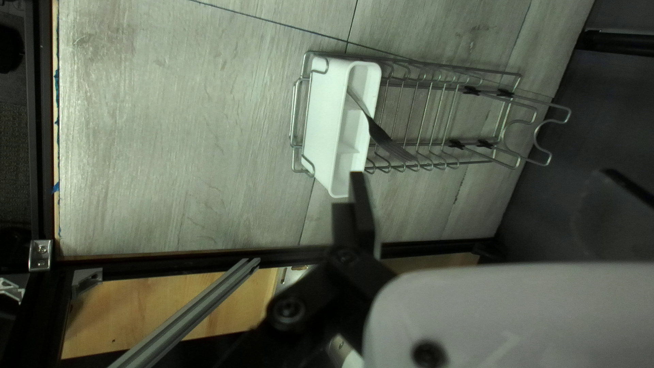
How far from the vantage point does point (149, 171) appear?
43.3 cm

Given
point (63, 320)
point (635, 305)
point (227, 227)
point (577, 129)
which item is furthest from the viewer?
point (577, 129)

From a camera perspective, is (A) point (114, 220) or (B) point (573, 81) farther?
(B) point (573, 81)

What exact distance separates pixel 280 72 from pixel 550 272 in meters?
0.415

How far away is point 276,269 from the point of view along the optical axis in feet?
1.876

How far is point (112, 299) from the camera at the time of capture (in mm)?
479

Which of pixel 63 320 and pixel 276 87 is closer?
pixel 63 320

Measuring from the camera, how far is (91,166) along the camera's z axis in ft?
1.325

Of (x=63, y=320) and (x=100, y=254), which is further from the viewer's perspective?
(x=100, y=254)

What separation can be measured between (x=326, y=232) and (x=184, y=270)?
22.0cm

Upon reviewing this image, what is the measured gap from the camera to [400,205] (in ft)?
2.090

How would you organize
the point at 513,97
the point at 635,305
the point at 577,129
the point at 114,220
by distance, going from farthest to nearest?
1. the point at 577,129
2. the point at 513,97
3. the point at 114,220
4. the point at 635,305

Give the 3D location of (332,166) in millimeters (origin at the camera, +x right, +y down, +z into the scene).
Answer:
(12, -17, 414)

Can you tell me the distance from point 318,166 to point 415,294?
37.6 centimetres

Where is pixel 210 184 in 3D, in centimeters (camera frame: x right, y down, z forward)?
(-14.4, 0.3, 47.2)

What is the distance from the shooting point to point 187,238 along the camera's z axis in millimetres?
488

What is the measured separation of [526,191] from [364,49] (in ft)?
1.662

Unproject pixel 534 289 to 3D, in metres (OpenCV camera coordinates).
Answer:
(0.045, 0.023, 0.077)

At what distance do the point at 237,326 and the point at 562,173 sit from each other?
67.2cm

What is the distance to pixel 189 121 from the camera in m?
0.429

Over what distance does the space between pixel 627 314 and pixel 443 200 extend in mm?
632

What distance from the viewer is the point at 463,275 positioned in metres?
0.082

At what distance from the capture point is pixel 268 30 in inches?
16.82
